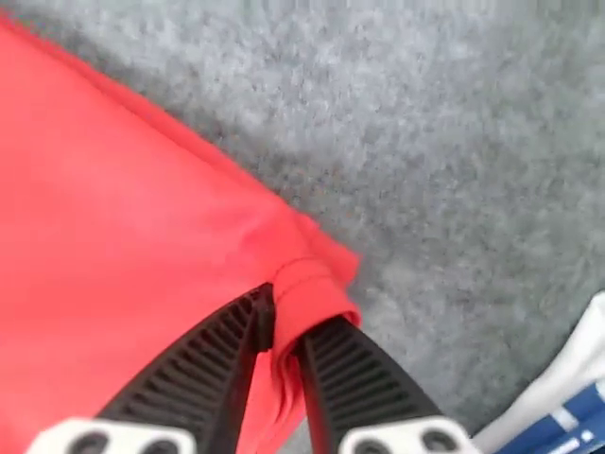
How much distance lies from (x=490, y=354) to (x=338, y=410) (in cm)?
11.4

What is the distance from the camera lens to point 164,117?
0.461ft

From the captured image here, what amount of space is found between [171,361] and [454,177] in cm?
11.6

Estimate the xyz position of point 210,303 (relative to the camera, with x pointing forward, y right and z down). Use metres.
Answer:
(0.150, -0.036, 0.027)

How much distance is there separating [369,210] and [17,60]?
4.79 inches

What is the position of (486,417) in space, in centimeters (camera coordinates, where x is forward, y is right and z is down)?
(18.3, 7.5, 8.1)

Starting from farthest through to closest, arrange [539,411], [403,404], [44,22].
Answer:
[539,411], [44,22], [403,404]

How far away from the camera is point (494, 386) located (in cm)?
18.0

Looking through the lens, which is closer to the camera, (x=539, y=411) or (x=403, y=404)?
(x=403, y=404)

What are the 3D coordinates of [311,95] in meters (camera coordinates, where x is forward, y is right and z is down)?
(0.148, 0.000, -0.046)

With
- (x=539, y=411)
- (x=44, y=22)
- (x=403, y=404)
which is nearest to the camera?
(x=403, y=404)

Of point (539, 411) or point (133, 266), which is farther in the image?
point (539, 411)

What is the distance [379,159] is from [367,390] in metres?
0.089

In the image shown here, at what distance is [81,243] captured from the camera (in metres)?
0.142

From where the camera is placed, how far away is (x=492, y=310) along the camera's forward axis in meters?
0.172

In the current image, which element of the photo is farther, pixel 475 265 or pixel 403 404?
pixel 475 265

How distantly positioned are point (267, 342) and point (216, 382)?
3.1 cm

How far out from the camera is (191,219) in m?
0.141

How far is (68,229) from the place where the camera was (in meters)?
0.141

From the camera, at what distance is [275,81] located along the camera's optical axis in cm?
14.7

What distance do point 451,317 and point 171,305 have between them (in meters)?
0.108

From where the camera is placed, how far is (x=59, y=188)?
0.449ft

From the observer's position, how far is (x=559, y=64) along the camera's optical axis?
0.492 feet
